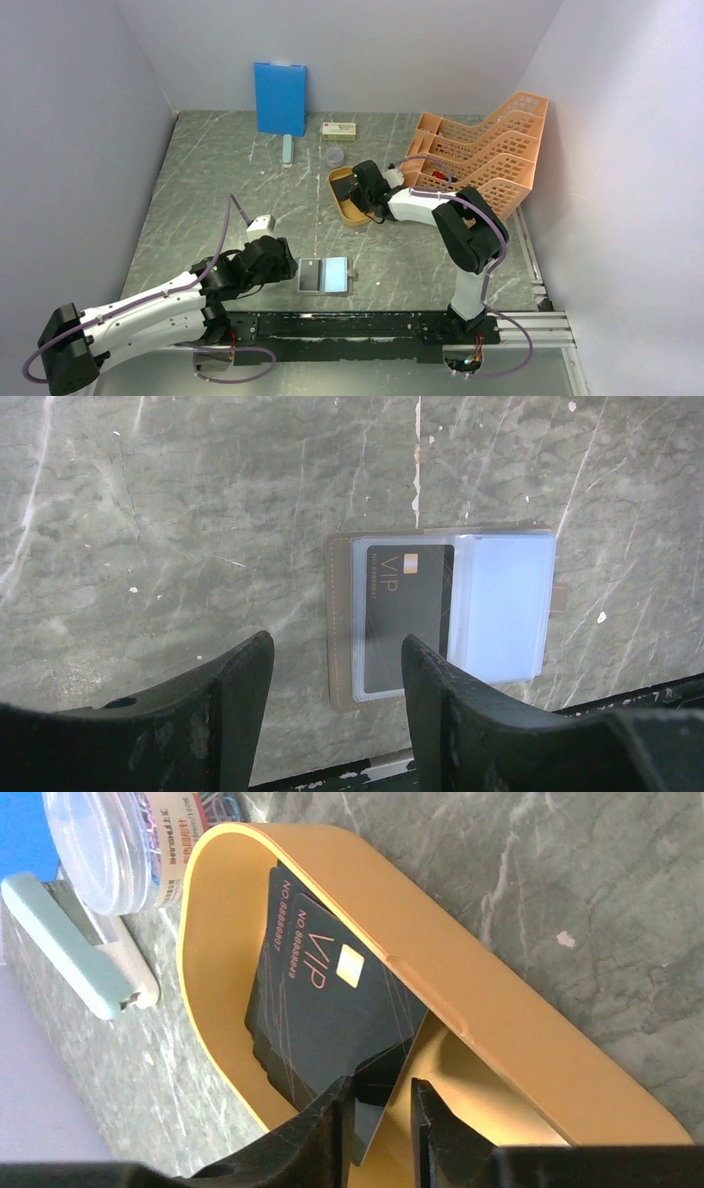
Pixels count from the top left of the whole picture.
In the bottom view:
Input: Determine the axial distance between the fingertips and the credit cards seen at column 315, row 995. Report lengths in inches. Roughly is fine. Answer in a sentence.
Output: Moving straight along its axis, the tool tip reaches the level of the credit cards seen at column 315, row 995 after 1 inch.
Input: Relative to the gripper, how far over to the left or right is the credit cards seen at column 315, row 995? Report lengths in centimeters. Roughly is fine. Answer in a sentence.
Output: Taken left-right from the claw, the credit cards seen at column 315, row 995 is located 2 centimeters left.
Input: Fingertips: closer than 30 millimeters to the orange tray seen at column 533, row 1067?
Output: Nope
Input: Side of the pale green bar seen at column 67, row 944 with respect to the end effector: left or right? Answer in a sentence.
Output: Aligning the TCP with the pale green bar seen at column 67, row 944 requires a shift to the left.
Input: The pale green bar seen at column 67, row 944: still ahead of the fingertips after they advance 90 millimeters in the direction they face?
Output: Yep
